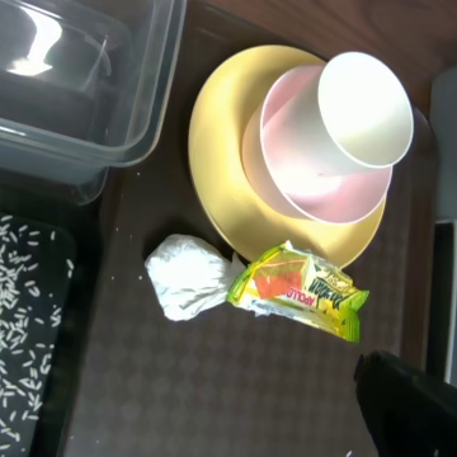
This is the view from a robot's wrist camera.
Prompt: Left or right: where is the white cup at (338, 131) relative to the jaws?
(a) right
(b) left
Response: a

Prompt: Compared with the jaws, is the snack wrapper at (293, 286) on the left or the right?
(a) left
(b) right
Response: b

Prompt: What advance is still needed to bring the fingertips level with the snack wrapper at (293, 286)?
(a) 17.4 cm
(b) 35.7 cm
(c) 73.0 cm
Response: a

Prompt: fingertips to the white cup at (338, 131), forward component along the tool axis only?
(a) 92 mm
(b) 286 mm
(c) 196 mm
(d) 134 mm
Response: c

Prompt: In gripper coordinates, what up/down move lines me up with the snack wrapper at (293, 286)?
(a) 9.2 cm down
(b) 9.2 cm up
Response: a

